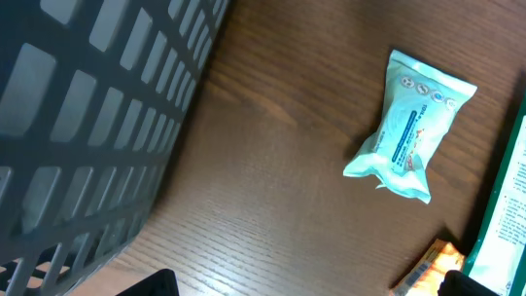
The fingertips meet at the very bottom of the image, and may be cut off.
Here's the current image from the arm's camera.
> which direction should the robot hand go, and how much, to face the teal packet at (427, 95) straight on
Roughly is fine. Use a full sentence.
In its own frame, the gripper should go toward the teal packet at (427, 95) by 11 cm right and 1 cm up.
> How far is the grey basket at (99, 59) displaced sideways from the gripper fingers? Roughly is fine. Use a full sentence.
The sideways correction needed to align the end effector with the grey basket is 8 cm left.
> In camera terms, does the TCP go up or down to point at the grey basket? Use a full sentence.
In image space, the end effector points at the grey basket after moving up.
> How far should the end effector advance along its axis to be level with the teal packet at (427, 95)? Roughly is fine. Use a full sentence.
In the pointing direction, the distance still to close between the jaws and the teal packet at (427, 95) is 22 cm.
